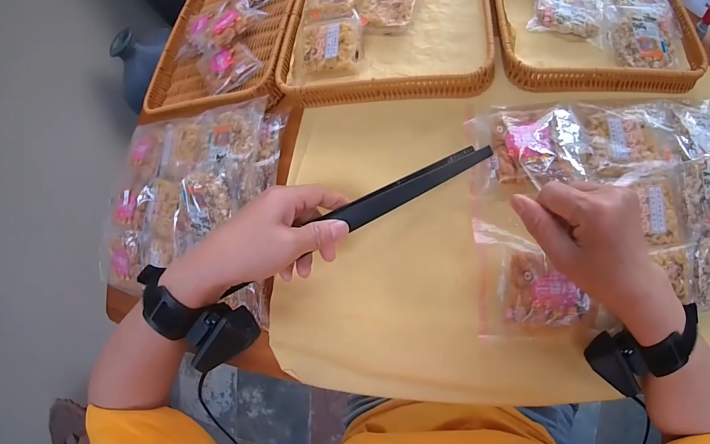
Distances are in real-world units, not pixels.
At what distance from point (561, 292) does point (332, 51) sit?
1.129 feet

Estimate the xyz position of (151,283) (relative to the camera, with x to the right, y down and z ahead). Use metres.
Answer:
(-0.152, 0.049, 0.243)

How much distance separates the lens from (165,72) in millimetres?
515

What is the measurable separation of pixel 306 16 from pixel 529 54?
0.286 m

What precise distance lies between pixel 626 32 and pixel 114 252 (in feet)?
2.243

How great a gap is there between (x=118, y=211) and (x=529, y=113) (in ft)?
1.708

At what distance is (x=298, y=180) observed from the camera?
398 mm

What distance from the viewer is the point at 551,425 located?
0.370 metres

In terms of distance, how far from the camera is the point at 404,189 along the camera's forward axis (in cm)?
31.2

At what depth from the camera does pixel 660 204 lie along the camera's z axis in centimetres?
25.5

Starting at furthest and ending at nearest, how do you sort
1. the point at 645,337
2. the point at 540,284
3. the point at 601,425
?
1. the point at 601,425
2. the point at 540,284
3. the point at 645,337

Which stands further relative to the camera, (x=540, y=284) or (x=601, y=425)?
(x=601, y=425)

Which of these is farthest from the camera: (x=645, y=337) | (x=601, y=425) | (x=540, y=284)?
(x=601, y=425)

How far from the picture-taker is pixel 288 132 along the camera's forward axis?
42.6 cm

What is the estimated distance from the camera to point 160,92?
1.697 feet

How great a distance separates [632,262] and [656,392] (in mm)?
142

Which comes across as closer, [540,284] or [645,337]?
[645,337]

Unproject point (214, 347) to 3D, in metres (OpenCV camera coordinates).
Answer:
(-0.110, 0.097, 0.261)

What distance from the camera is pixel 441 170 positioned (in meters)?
0.314

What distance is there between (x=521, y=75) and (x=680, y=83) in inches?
7.64

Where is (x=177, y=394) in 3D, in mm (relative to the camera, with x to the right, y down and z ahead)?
(-680, 650, 1165)

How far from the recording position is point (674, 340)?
0.189m
